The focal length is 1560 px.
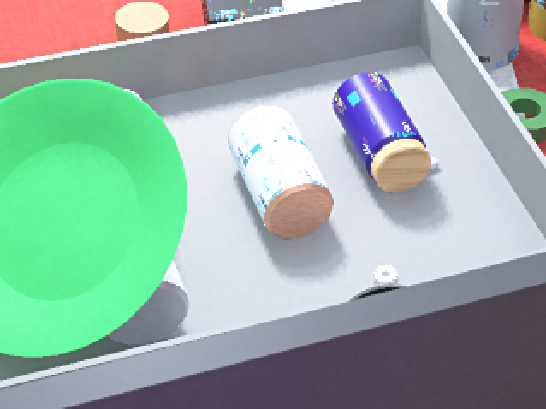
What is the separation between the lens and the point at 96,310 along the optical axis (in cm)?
128.6

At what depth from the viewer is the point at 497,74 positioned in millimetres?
1616

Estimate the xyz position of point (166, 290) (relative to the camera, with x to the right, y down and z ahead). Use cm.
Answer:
(-8.7, 7.0, 129.9)

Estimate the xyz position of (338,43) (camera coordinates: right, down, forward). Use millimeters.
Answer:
(67, -167, 1613)

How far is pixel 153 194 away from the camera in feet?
4.28

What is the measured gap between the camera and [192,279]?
139.6 cm

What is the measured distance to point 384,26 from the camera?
1617mm

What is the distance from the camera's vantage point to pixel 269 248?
142.4 cm

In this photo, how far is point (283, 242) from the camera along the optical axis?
143.0cm

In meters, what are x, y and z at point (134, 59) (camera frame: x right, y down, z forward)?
(-0.136, -0.143, 1.546)

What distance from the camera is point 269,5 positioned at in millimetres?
1601

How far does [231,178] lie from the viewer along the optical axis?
4.902 ft

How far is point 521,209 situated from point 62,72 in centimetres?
46.3
